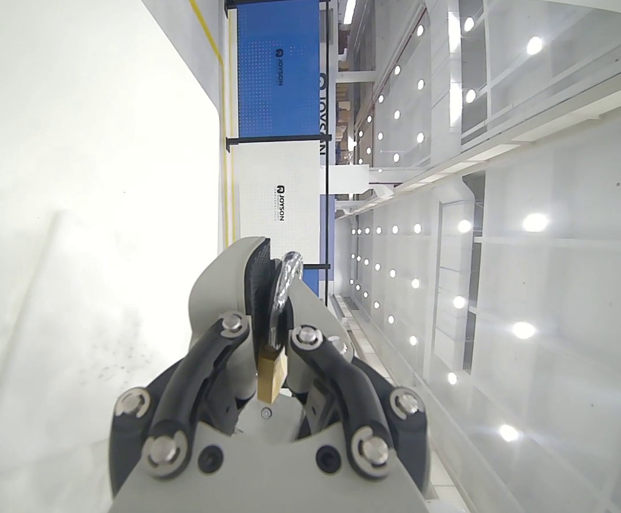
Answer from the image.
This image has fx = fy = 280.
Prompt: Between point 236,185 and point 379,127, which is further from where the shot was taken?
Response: point 379,127

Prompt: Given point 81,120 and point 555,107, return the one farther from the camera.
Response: point 555,107

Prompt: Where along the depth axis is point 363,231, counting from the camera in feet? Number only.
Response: 25

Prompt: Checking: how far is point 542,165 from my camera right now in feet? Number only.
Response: 12

